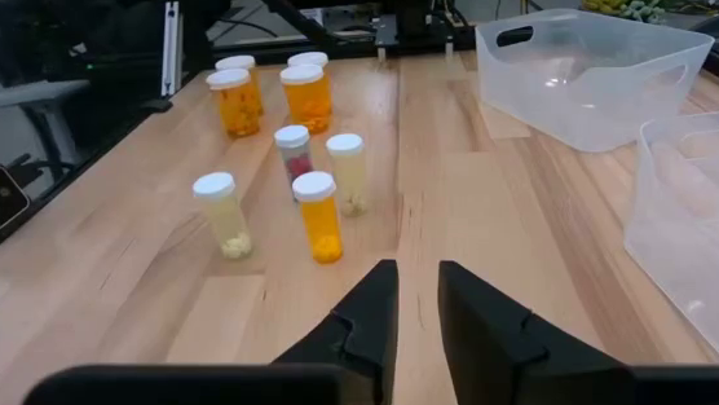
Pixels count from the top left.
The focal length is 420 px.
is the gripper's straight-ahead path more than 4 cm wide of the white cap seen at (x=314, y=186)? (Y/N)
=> Y
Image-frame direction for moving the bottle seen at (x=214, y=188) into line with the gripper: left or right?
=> right
